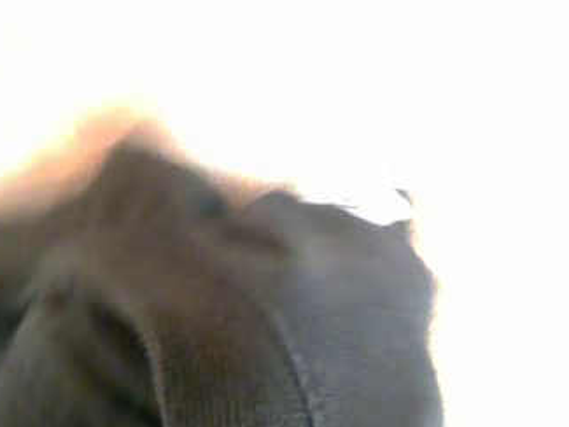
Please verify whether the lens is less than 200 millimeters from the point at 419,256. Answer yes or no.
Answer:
no
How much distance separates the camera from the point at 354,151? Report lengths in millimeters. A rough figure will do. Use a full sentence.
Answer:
In camera coordinates, the point at 354,151 has a depth of 251 millimeters.
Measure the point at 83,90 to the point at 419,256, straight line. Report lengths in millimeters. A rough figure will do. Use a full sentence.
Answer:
Measured in 3D, the distance from the point at 83,90 to the point at 419,256 is 163 millimeters.
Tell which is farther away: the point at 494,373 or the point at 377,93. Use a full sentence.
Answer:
Comparing the point at 377,93 and the point at 494,373, the more distant object is the point at 494,373.
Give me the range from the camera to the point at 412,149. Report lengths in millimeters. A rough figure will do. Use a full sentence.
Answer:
From the viewpoint of this photo, the point at 412,149 is 255 millimeters away.
